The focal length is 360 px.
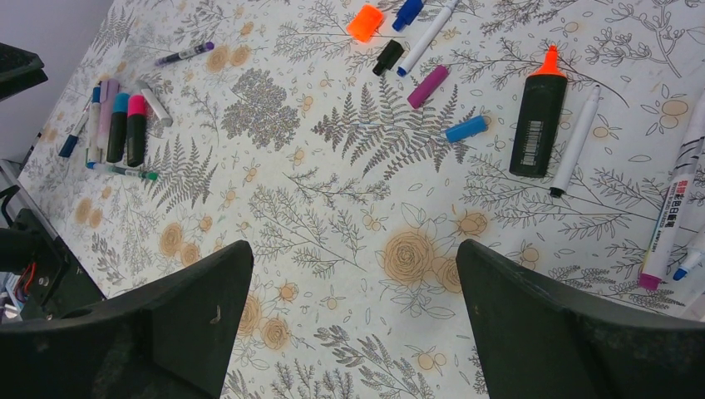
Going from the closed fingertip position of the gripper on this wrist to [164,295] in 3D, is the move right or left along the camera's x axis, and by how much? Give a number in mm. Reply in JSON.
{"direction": "left", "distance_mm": 46}

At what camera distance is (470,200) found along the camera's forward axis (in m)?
0.275

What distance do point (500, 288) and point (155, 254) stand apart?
16.81 inches

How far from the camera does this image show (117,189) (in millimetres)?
498

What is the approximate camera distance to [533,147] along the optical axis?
251 millimetres

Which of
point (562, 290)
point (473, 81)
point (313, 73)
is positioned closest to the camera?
point (562, 290)

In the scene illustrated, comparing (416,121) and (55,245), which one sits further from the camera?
(55,245)

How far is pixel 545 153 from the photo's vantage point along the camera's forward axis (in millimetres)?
248

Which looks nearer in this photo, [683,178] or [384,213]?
[683,178]

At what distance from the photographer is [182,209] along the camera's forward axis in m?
0.424

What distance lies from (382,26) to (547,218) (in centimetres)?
24.0

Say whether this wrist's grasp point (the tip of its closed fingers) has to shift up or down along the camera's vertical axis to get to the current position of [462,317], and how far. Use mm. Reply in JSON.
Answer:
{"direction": "down", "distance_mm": 63}

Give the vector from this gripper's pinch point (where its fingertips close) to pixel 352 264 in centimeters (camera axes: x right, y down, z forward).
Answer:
(-0.2, 3.4, 15.8)

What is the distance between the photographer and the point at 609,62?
0.254m

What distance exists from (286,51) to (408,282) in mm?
295

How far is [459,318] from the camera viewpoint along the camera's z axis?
25.8 centimetres

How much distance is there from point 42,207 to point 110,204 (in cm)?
19.5

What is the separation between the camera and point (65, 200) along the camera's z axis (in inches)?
21.97

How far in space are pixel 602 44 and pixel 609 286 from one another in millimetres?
173

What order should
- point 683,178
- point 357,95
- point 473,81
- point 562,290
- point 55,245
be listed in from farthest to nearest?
point 55,245
point 357,95
point 473,81
point 683,178
point 562,290

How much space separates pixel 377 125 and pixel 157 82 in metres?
0.377

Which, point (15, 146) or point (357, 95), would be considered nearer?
point (357, 95)

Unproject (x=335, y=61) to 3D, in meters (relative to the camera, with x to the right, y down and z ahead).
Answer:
(-0.021, -0.147, 0.372)

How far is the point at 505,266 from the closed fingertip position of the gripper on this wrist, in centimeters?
6.2

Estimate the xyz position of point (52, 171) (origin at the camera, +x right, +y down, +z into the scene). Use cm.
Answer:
(-51.3, -5.4, 60.2)

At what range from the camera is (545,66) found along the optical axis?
0.858 ft

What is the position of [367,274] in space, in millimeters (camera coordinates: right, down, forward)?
(10, 59, 298)
